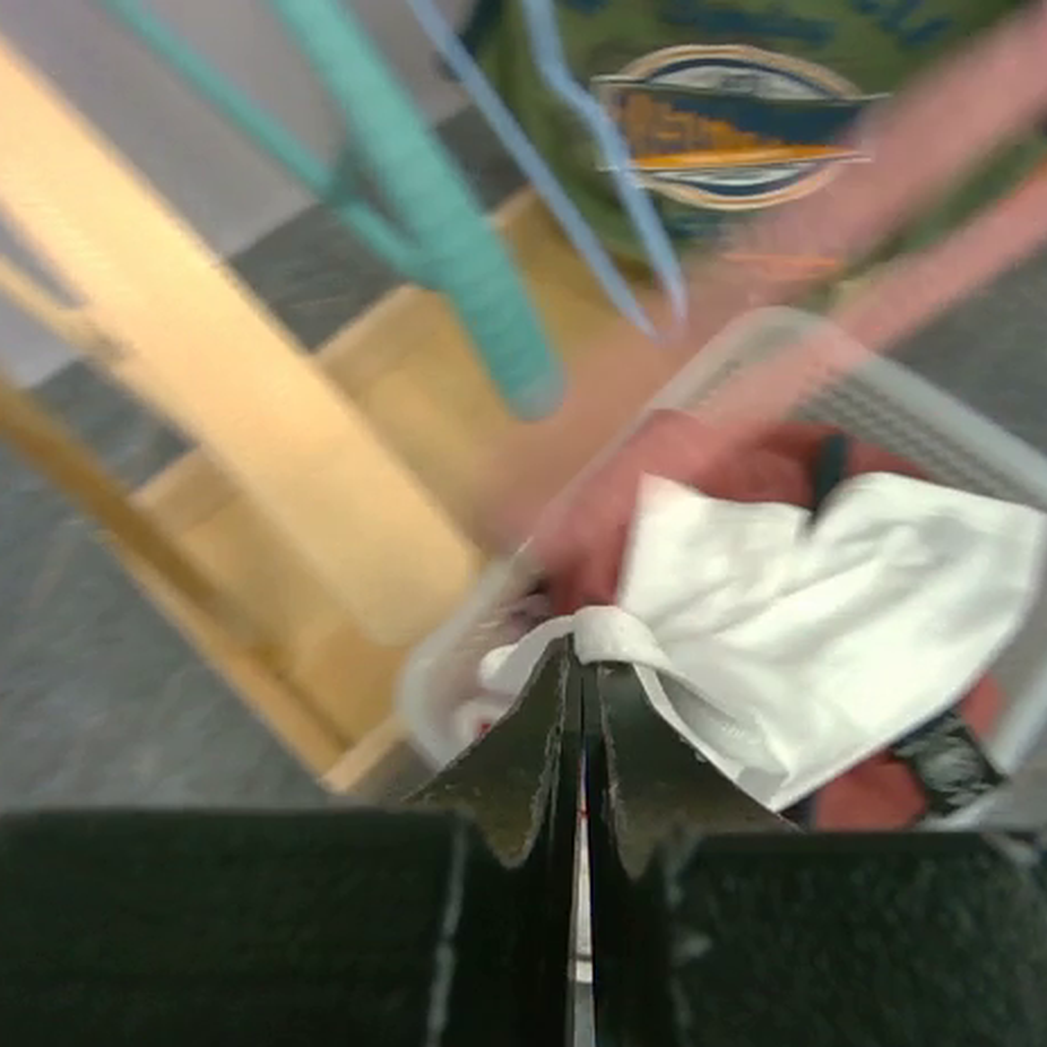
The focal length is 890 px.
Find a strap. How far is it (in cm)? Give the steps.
Location: (231, 378)
Endpoints: (118, 342), (211, 256)
Size in the image = √((211 - 118)² + (342 - 256)²) = 127 px
Physical size ≈ 1.9 cm
Distance from the camera = focal length × physical size / size in the image = 890 × 1.9 / 127 = 13.3 cm
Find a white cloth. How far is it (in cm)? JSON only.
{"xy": [794, 643], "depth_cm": 43.4}
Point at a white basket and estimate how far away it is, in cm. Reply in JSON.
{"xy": [889, 408], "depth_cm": 53.9}
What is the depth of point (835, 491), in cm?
50.2
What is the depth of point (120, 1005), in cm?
3.1
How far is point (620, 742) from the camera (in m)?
0.096
